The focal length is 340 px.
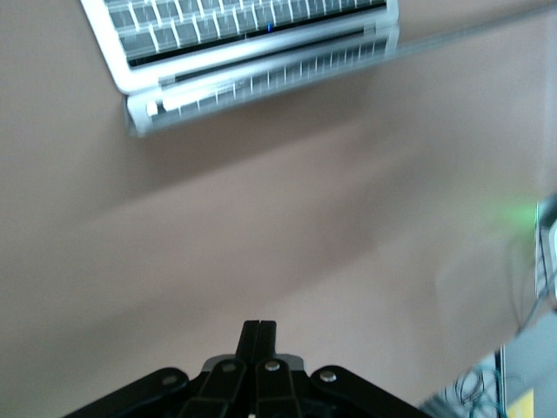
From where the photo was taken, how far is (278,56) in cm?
32.3

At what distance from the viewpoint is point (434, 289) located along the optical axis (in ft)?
1.688

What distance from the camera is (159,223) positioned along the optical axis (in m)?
0.322

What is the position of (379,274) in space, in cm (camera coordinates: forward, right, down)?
(45.8, 13.4, 8.4)

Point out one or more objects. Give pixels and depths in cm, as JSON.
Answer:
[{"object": "laptop", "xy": [252, 52], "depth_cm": 31.2}]

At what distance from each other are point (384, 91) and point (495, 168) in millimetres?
243

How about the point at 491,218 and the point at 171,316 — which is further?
the point at 491,218

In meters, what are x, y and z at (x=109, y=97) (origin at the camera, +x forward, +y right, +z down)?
(0.279, -0.143, -0.096)

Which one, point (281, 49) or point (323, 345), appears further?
point (323, 345)

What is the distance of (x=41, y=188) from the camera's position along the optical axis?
0.906ft

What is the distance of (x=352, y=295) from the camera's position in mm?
446

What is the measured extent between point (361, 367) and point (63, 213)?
43.1 centimetres

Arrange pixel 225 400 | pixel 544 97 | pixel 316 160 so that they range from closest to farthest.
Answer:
pixel 225 400 < pixel 316 160 < pixel 544 97

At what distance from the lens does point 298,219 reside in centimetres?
38.3

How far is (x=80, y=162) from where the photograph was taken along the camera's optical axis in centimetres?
28.3

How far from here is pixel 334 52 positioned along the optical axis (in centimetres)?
34.5

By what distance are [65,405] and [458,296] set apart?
54.7cm

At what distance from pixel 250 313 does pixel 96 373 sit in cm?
16.5
